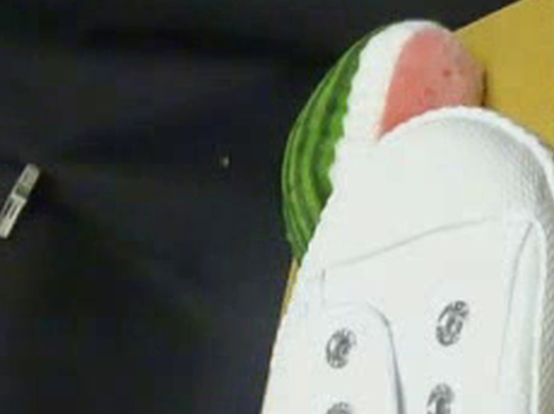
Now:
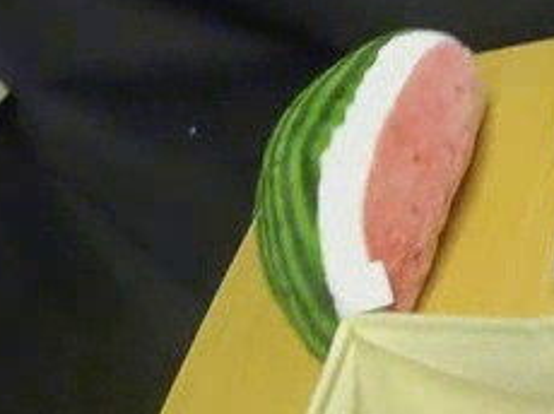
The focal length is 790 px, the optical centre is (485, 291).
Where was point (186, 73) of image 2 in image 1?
[197, 112]
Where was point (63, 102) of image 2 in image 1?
[92, 168]
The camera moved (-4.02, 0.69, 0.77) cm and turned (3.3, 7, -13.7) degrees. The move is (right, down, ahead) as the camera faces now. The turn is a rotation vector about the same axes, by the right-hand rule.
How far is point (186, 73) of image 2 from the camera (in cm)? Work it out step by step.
Same point in image 1: (197, 112)
Lens distortion: too large to triangulate
Depth by eye ≈ 89.5 cm
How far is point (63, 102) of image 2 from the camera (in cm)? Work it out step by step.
Same point in image 1: (92, 168)
Lens distortion: too large to triangulate
Depth by eye ≈ 91.4 cm
